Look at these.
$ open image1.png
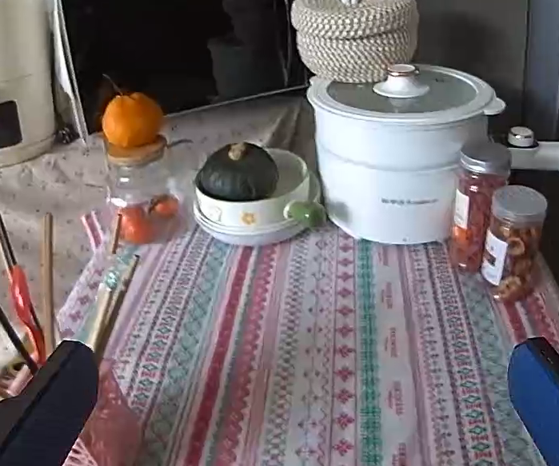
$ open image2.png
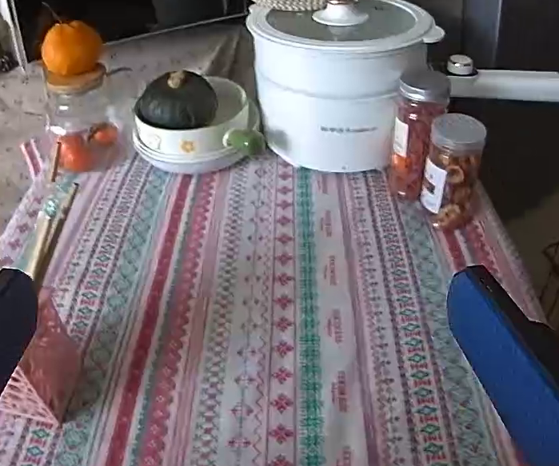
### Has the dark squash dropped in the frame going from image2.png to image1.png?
yes

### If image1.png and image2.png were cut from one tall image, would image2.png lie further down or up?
down

